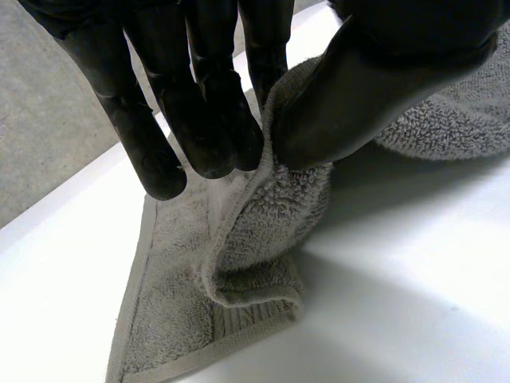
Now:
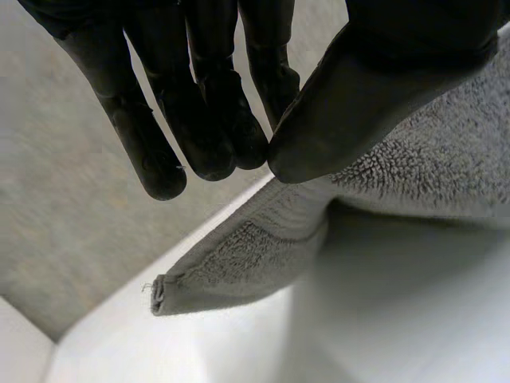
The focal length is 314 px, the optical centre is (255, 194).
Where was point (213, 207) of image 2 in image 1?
[54, 179]
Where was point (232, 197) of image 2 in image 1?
[78, 166]
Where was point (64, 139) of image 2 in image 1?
out of view
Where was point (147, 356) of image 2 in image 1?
out of view
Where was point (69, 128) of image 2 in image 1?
out of view
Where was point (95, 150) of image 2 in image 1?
out of view
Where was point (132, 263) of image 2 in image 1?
out of view
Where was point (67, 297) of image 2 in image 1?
out of view
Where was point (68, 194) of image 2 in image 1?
out of view
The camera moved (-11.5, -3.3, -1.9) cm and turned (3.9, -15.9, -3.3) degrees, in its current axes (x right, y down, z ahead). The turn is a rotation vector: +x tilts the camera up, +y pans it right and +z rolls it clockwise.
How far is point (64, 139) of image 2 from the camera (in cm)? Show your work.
Same point in image 1: out of view, so can't triangulate
Depth ~ 57.4 cm
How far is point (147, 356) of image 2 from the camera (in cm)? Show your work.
Same point in image 1: out of view, so can't triangulate
Depth ~ 38.6 cm
